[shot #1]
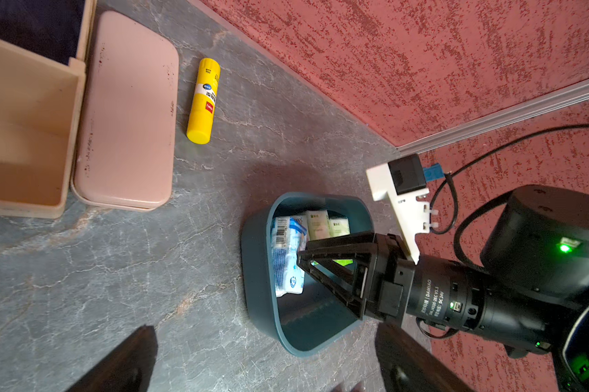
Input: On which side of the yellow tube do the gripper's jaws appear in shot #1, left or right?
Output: right
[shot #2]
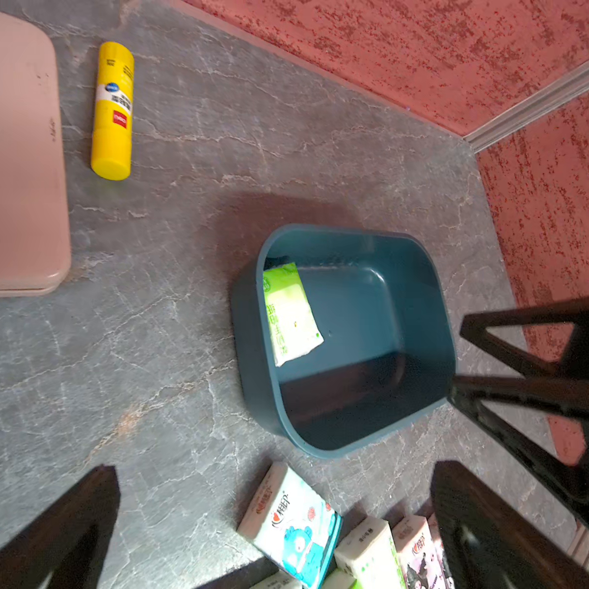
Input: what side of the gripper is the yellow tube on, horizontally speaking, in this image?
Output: left
